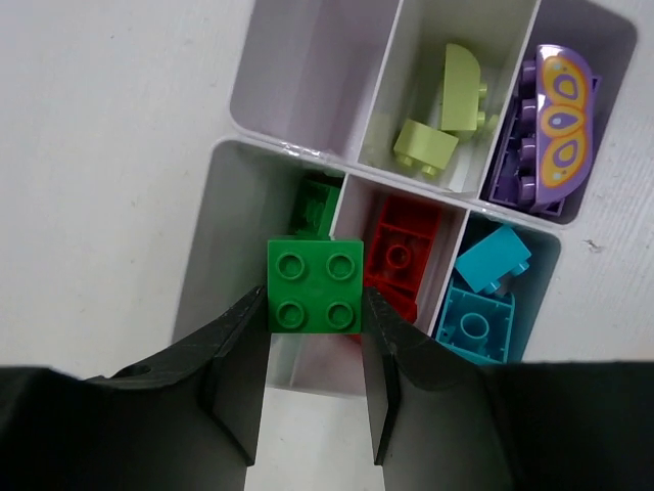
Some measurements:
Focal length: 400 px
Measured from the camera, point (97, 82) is 31.1 cm away.
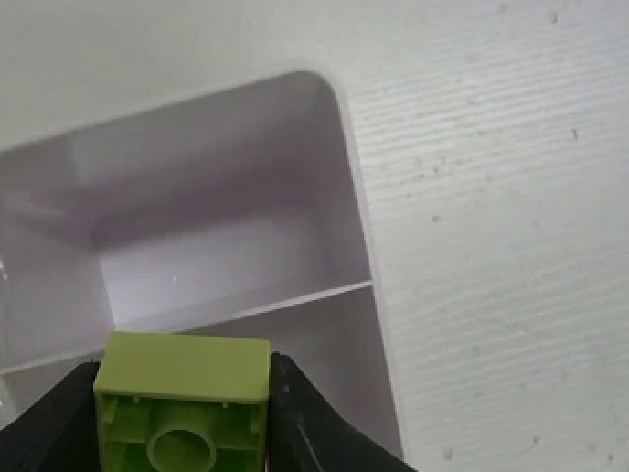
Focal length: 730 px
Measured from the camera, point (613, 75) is 28.9 cm away.
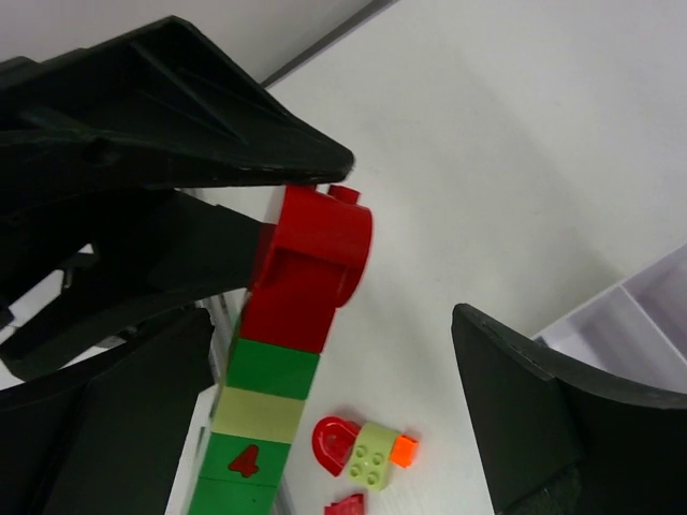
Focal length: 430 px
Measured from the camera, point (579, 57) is 41.5 cm away.
